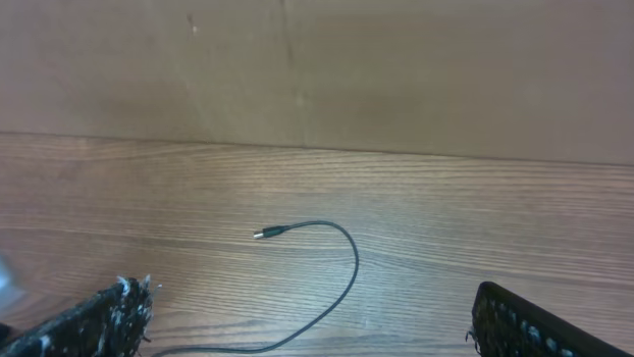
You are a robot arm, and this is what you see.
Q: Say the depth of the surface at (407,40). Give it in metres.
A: About 0.328 m.
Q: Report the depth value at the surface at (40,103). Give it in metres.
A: About 0.491 m.
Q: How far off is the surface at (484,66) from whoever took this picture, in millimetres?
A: About 347 mm.
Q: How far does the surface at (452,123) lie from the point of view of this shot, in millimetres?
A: About 438 mm.
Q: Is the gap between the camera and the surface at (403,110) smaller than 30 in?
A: Yes.
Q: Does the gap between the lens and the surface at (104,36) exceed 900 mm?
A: No.
